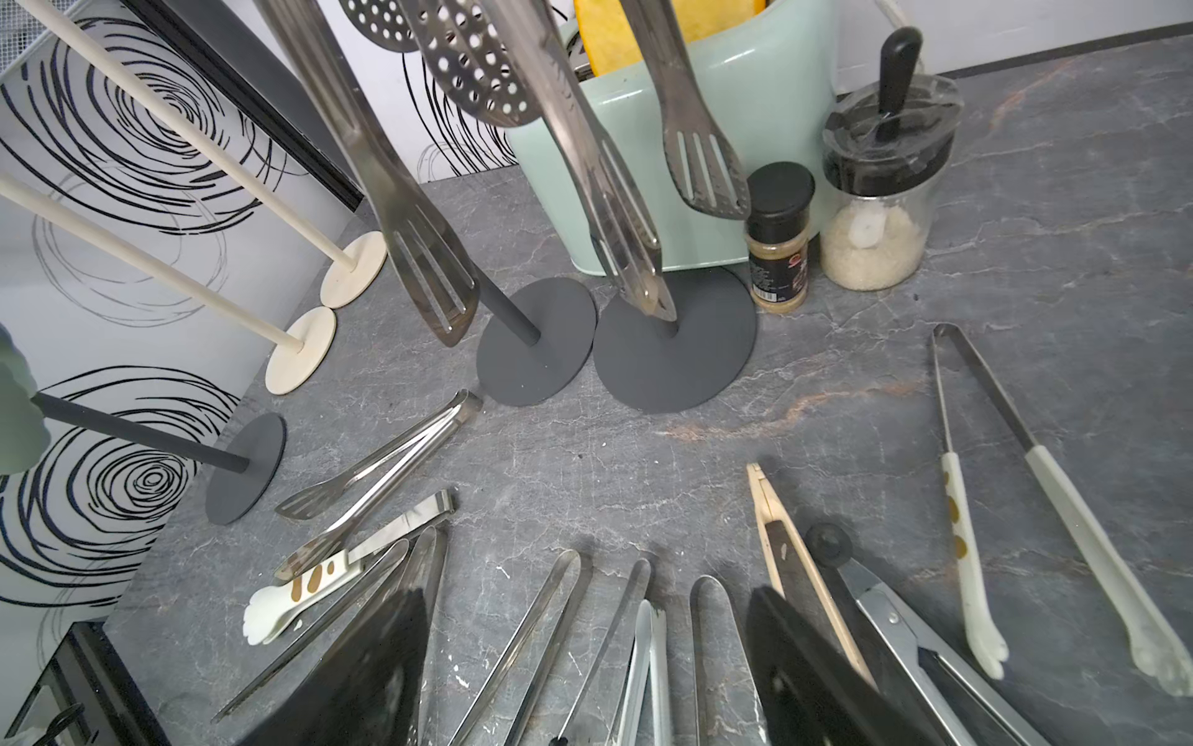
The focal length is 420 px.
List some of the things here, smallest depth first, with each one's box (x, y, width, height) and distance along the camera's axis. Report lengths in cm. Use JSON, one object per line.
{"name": "metal skimmer", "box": [398, 0, 143, 127], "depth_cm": 13.6}
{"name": "metal slotted spatula", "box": [398, 0, 278, 321], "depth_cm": 14.1}
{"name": "metal slotted spatula", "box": [257, 0, 226, 346], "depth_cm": 18.3}
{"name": "metal tongs", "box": [807, 523, 242, 223], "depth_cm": 20.5}
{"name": "metal slotted spatula", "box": [621, 0, 130, 220], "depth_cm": 20.9}
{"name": "light green container", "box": [507, 0, 330, 275], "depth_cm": 23.1}
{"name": "metal tongs", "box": [610, 599, 63, 147], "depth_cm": 24.4}
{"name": "wooden tongs", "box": [746, 463, 129, 223], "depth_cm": 24.6}
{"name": "spice bottle", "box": [746, 162, 69, 151], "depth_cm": 24.9}
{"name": "metal tongs", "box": [550, 558, 102, 188], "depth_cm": 25.9}
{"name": "glass jar", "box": [820, 172, 121, 119], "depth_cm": 26.9}
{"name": "metal tongs", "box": [449, 549, 143, 197], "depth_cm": 30.0}
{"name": "metal tongs", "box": [211, 526, 236, 198], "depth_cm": 36.7}
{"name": "metal tongs", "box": [274, 390, 209, 193], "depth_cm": 41.1}

